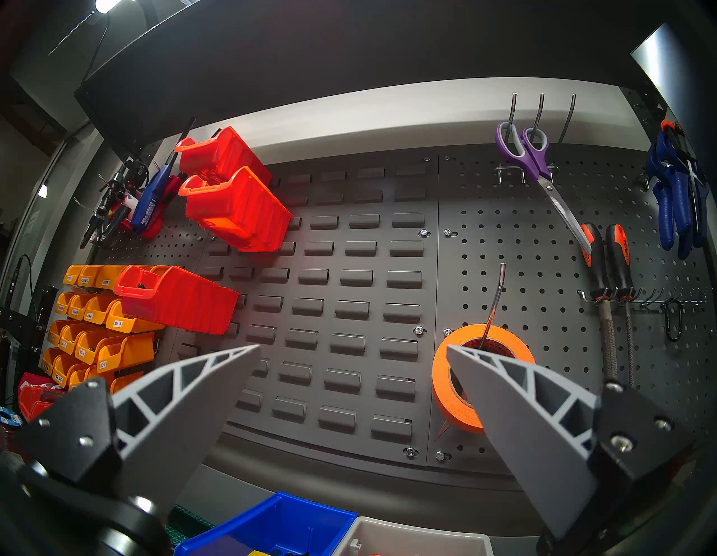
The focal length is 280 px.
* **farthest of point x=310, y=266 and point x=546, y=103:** Point x=546, y=103.
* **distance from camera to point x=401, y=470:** 312 millimetres.
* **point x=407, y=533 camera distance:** 251 millimetres.
